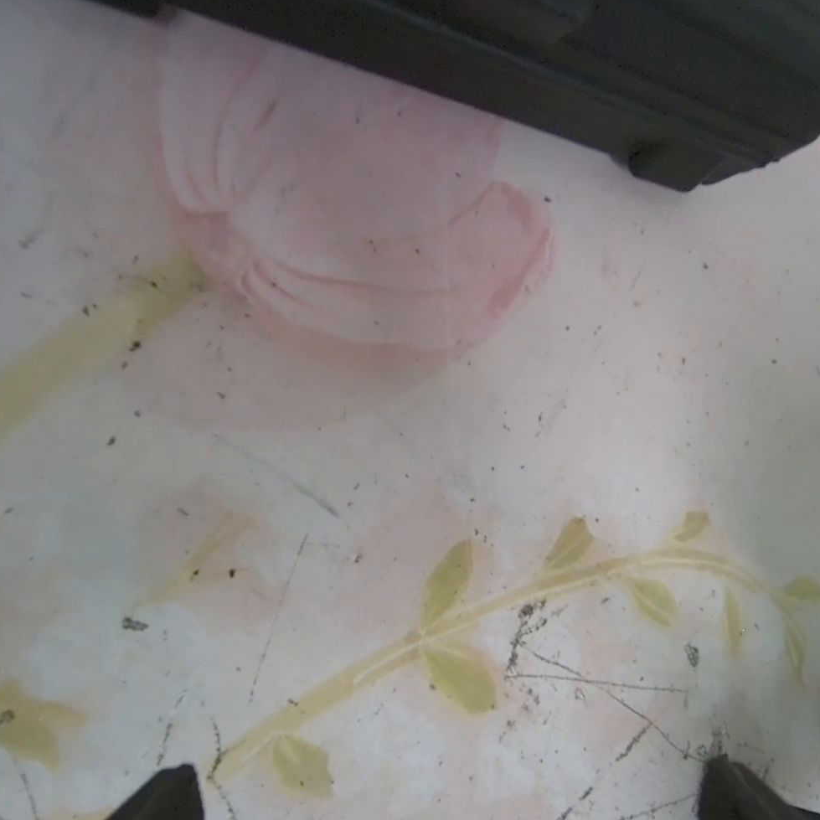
What's the straight-line gap from fingertip to the black tool case at column 572, row 59? (Unit: cm) Round it. Say it as you would aloud.
fifteen centimetres

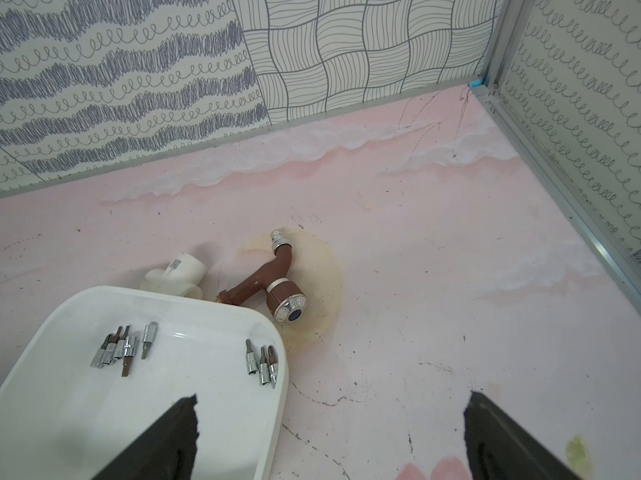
What's the straight-line gap from fingertip to the brown tap at column 276, row 285? (Unit: cm) Round it. Say it as you would aloud.
twenty-one centimetres

